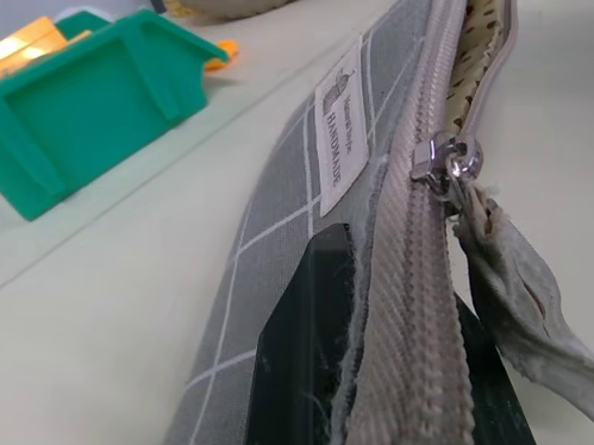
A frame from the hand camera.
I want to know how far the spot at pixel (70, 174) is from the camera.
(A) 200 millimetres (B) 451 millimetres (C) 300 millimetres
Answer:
(C) 300 millimetres
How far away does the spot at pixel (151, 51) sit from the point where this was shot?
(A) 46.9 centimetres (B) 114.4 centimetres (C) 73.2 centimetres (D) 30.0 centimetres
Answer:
(D) 30.0 centimetres
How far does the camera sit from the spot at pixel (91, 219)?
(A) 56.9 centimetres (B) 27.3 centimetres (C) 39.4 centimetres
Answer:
(B) 27.3 centimetres
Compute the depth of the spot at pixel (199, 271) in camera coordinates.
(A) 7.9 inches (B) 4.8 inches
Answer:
(A) 7.9 inches
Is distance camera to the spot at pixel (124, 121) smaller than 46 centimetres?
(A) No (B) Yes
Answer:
(B) Yes
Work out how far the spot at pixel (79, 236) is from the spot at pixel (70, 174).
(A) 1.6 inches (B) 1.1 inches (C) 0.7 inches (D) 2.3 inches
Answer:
(D) 2.3 inches
